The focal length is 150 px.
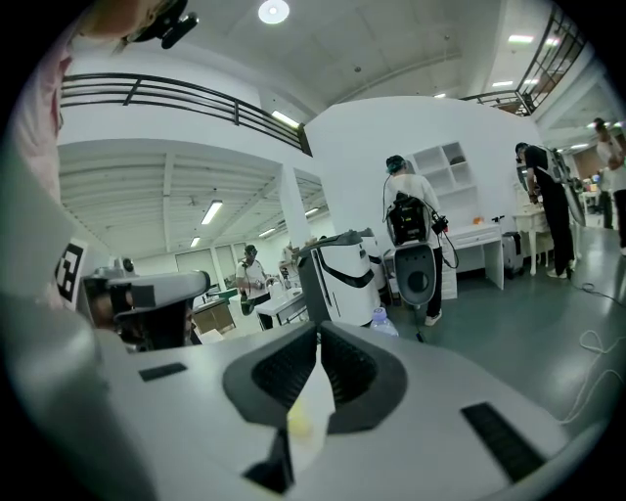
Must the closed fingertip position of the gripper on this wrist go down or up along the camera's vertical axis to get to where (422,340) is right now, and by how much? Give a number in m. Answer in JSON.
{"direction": "down", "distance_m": 0.710}

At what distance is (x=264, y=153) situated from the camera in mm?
1711

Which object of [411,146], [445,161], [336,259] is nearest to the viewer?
[336,259]

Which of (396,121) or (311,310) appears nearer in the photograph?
(311,310)

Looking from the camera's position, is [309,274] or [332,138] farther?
[332,138]

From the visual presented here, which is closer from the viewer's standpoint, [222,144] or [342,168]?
[222,144]

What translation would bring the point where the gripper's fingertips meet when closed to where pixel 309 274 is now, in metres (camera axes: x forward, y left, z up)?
(1.255, 0.081, -0.185)

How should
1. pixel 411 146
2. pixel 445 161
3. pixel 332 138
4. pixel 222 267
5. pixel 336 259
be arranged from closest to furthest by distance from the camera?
pixel 336 259
pixel 445 161
pixel 411 146
pixel 332 138
pixel 222 267

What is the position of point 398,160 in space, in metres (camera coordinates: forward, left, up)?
(1.096, -0.700, 0.777)

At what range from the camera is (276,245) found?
5530 millimetres

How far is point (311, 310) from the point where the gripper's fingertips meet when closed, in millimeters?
1425

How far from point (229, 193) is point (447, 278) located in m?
3.758

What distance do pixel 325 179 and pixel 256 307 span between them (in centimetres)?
238.7

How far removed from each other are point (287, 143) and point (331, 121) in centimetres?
93.6

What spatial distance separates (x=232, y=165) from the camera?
189.7cm

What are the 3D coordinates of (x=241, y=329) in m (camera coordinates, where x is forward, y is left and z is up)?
(2.760, 1.695, -1.746)

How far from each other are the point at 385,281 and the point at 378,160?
5.816ft

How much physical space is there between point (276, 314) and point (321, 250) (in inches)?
33.38

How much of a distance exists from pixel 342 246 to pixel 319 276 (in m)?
0.342

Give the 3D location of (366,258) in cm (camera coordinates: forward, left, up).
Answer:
(134.5, -44.2, -9.2)

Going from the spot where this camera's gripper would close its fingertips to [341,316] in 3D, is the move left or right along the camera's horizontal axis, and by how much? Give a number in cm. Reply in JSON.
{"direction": "right", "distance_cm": 20.3}

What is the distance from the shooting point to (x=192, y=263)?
4.385 meters

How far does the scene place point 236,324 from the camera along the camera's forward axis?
3.057 m

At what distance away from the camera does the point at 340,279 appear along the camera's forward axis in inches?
46.91

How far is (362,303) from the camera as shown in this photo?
117.5cm

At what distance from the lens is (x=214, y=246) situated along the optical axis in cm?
486.5

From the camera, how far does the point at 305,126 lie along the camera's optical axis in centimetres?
261.7
